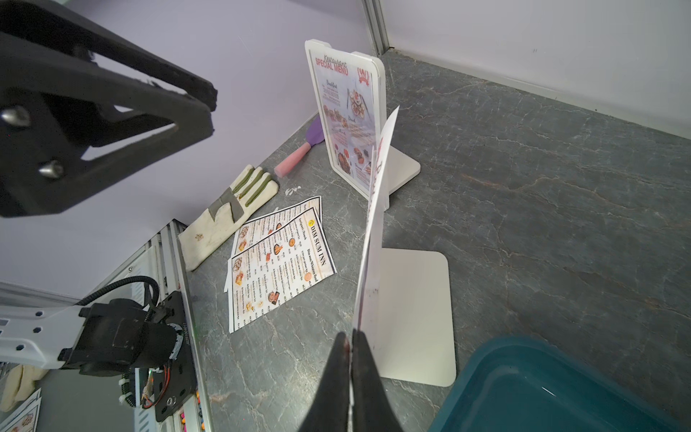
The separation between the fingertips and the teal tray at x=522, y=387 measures 10 in.
